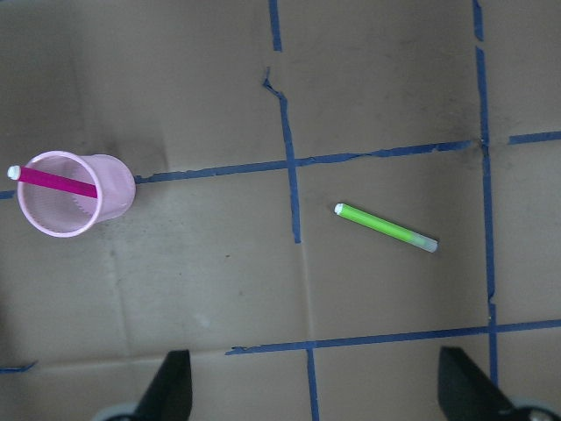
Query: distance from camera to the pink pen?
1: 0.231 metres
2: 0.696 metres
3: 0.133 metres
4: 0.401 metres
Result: 4
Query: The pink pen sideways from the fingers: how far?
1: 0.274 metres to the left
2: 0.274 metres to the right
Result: 1
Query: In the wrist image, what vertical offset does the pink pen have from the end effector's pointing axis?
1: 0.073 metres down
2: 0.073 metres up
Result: 2
